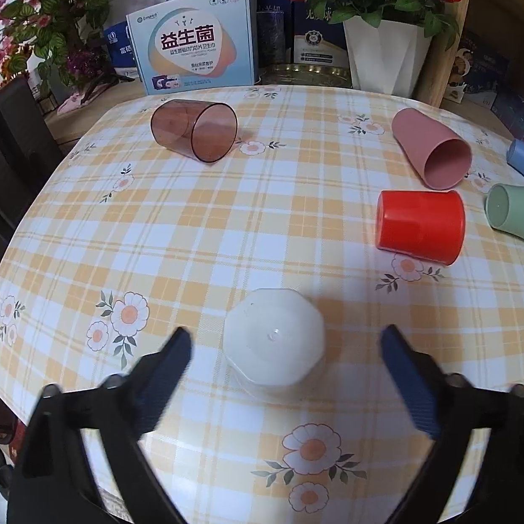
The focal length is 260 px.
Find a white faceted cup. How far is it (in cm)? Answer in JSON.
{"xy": [274, 341], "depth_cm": 11.4}
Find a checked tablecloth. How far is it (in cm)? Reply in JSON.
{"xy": [202, 237], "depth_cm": 22.3}
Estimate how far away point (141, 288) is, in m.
0.20
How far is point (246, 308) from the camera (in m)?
0.12
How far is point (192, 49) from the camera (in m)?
0.39
